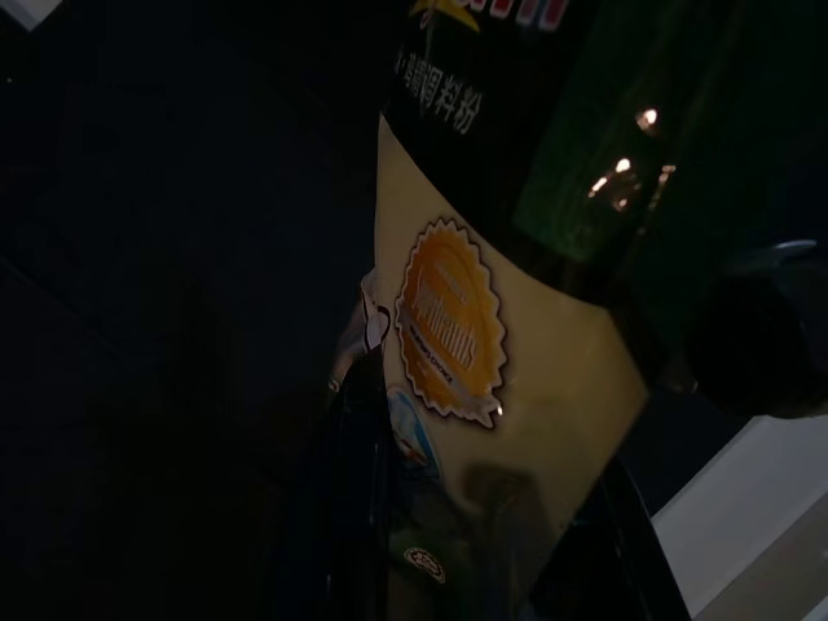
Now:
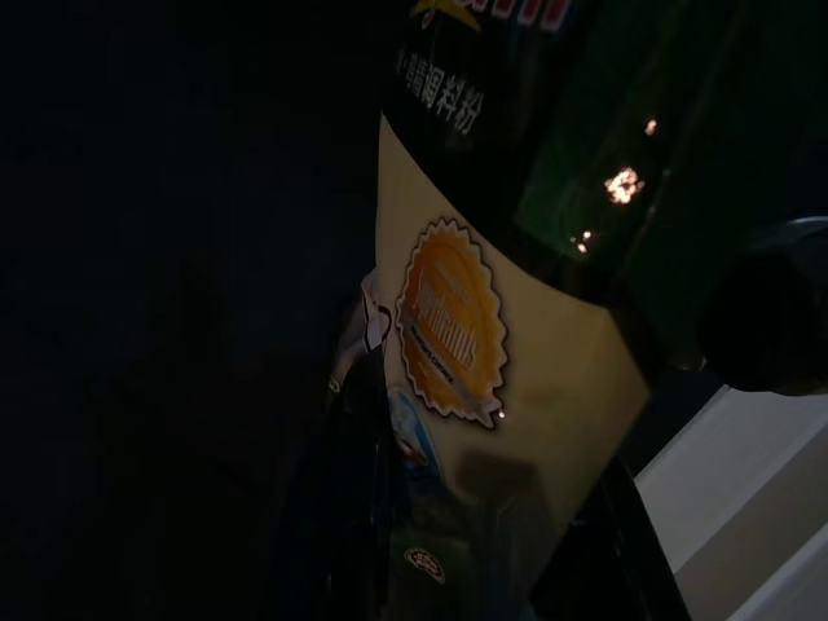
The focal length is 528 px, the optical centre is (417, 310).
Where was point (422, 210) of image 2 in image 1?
on the gripper
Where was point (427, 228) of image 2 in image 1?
on the gripper
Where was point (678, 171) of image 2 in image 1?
on the gripper
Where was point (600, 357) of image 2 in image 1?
on the gripper
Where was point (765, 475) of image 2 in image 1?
[801, 498]
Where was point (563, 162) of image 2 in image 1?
on the gripper
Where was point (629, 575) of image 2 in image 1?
on the gripper
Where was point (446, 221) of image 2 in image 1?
on the gripper
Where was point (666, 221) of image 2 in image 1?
on the gripper
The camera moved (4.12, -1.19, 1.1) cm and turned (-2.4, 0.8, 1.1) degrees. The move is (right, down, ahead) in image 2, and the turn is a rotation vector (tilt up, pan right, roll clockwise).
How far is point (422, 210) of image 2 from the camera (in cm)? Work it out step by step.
Match in image 1: it moves with the camera, so can't triangulate
Depth by eye ≈ 6.6 cm
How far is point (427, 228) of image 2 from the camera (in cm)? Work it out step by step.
Match in image 1: it moves with the camera, so can't triangulate
Depth by eye ≈ 6.5 cm
